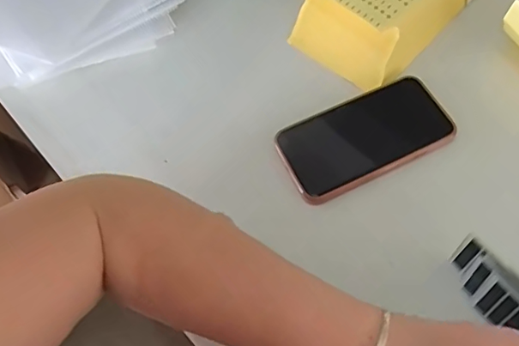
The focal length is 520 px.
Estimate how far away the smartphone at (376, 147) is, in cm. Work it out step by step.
Edges: (289, 172), (437, 101)
Real span parallel to the image plane ~ 14.8 cm
Apparent span = sqrt((437 - 289)**2 + (172 - 101)**2) = 164 px
Distance = focal length * real span / apparent span = 520 * 14.8 / 164 = 46.9 cm
